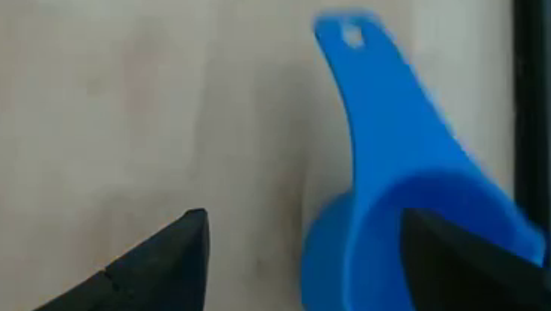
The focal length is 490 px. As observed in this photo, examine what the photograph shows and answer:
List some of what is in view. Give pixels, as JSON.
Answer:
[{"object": "blue cup", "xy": [403, 308]}]

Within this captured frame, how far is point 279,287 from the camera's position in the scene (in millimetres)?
189

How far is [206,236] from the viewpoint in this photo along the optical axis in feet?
0.323

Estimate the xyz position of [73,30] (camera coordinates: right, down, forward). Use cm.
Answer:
(-7.5, -4.6, 17.5)

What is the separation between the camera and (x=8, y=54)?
165 millimetres

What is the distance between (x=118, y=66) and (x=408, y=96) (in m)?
0.107

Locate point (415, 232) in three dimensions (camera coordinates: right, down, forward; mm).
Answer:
(28, 15, 99)

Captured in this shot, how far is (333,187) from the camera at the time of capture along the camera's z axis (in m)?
0.206

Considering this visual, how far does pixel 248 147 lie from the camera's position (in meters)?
0.194

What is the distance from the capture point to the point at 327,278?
0.163 m

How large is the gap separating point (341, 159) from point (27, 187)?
0.122 metres

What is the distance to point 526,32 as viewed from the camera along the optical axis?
0.261m

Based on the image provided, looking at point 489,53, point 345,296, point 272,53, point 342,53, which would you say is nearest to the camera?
point 345,296

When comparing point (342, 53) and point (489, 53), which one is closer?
point (342, 53)

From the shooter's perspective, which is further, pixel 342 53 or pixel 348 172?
pixel 348 172

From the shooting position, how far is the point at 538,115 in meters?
0.247

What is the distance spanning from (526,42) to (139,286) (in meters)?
0.256

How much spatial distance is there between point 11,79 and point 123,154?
0.046 metres
